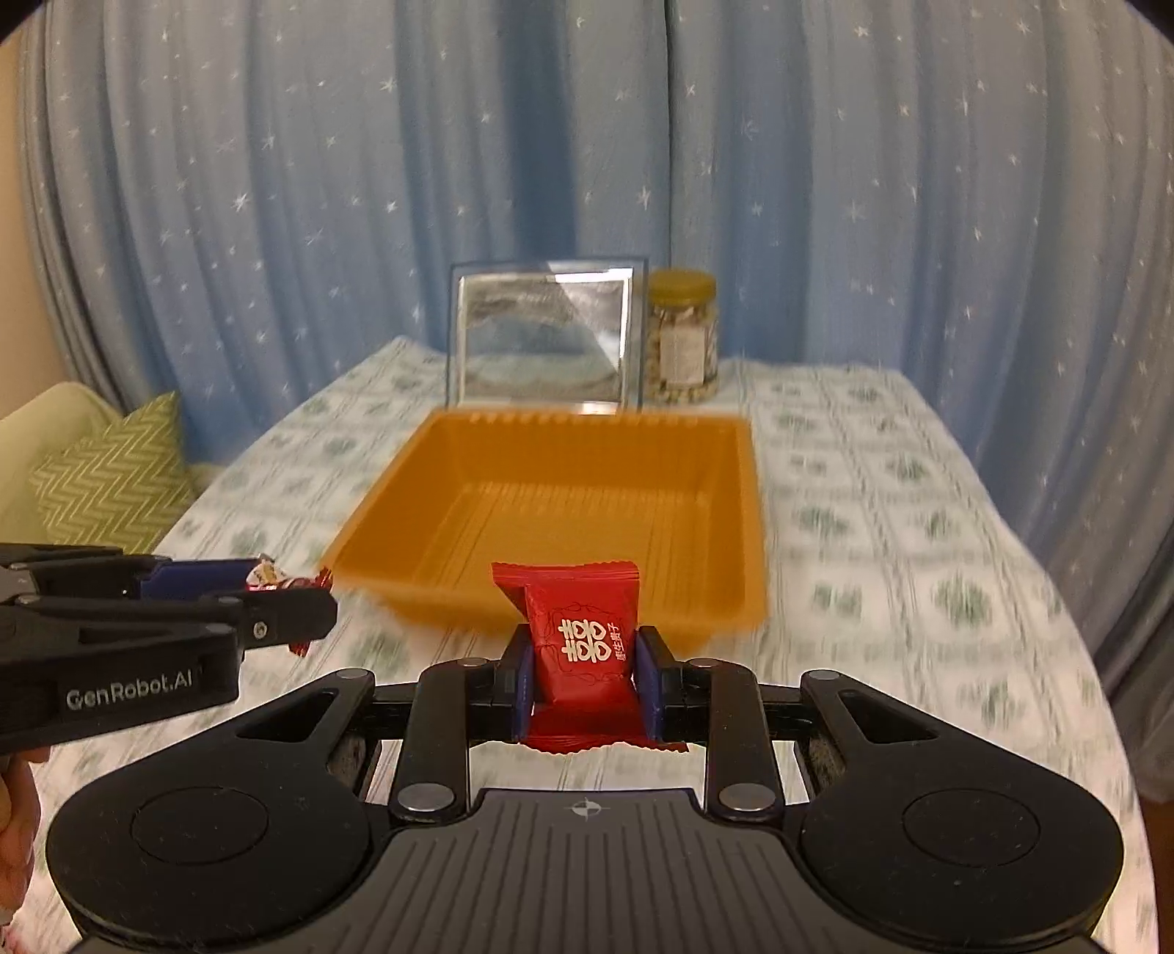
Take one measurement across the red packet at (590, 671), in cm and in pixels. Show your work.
Physical span ≈ 4.4 cm
Opposite edges: (571, 566), (604, 744)
Span in pixels = √((604 - 571)² + (744 - 566)²) = 181 px
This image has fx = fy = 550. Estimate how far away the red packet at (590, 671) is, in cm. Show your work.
Distance = focal length · physical span / span in pixels = 550 · 4.4 / 181 = 13.4 cm
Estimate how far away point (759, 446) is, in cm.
51.8
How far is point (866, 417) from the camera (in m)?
0.55
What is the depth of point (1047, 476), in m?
0.66
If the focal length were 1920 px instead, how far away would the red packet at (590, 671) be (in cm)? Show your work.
Distance = focal length · physical span / span in pixels = 1920 · 4.4 / 181 = 46.7 cm
